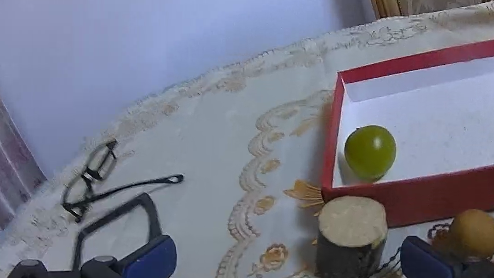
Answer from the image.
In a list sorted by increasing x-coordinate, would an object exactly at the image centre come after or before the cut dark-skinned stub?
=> before
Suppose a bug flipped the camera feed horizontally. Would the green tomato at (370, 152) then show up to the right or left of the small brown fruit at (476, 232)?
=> right
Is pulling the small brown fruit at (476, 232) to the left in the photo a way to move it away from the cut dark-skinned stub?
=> no
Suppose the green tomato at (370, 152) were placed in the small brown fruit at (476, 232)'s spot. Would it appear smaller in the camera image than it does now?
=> no
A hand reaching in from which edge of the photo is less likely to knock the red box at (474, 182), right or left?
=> left
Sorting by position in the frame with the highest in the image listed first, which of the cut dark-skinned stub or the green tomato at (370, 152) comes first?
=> the green tomato
